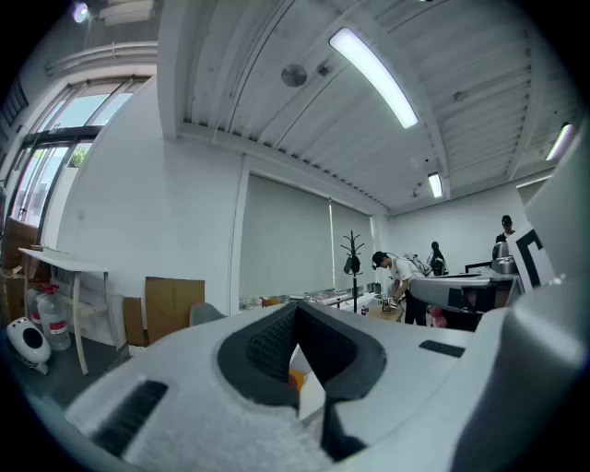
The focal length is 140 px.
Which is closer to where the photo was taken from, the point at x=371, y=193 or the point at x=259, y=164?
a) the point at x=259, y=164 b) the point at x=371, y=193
a)
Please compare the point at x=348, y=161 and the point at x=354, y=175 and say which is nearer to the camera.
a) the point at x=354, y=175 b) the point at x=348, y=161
b)
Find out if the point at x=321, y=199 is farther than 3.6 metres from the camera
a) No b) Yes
a)
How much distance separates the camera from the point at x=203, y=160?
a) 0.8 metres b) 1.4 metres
b)
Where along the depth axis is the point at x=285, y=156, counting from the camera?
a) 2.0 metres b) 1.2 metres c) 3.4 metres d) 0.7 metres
a)
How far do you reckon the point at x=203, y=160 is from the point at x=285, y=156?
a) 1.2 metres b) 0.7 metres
a)
